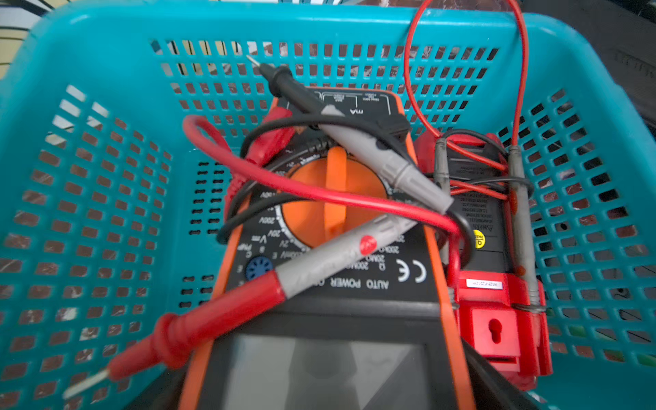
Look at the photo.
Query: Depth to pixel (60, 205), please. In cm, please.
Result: 14.5 cm
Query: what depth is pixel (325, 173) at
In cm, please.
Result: 9.6 cm
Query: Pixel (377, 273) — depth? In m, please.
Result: 0.076 m
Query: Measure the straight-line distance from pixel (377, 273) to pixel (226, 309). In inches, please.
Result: 1.8 in
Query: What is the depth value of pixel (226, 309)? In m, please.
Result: 0.064 m
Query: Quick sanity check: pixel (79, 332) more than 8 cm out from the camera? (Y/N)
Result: Y
